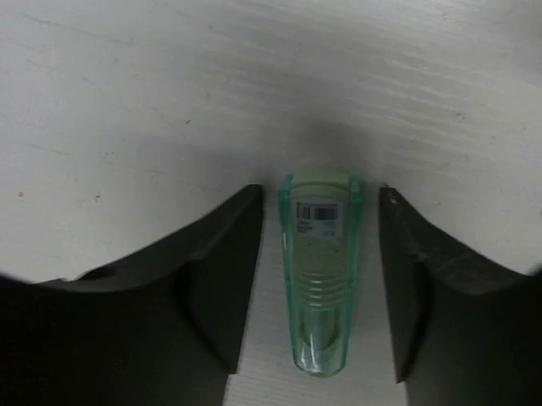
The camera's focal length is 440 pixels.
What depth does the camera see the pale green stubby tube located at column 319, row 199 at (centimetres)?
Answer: 13.7 cm.
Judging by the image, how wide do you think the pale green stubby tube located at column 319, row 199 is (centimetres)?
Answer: 2.5 cm.
